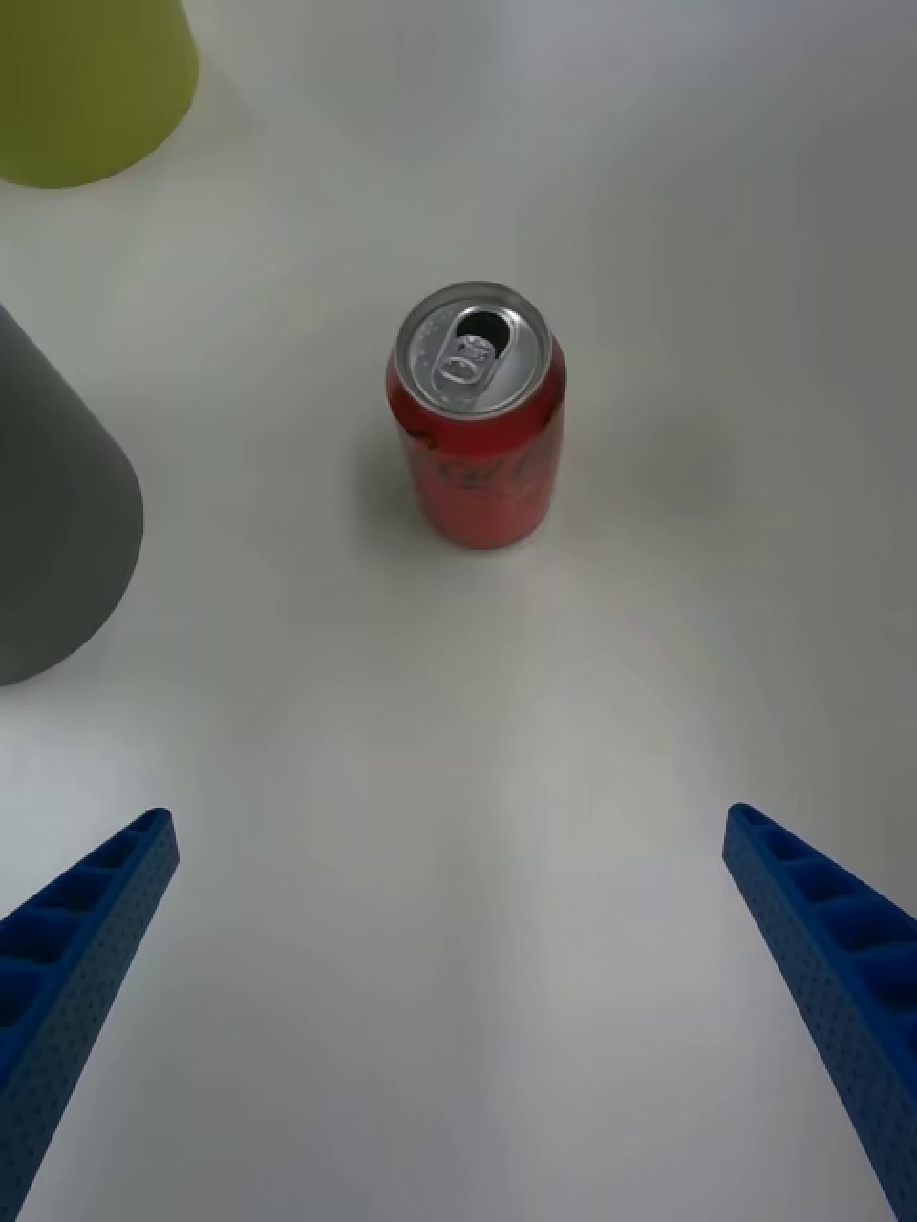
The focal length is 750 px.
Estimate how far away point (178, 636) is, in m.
0.37
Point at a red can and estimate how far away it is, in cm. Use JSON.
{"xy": [476, 396], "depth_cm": 25.4}
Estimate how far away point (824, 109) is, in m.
0.42
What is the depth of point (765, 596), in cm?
35.1
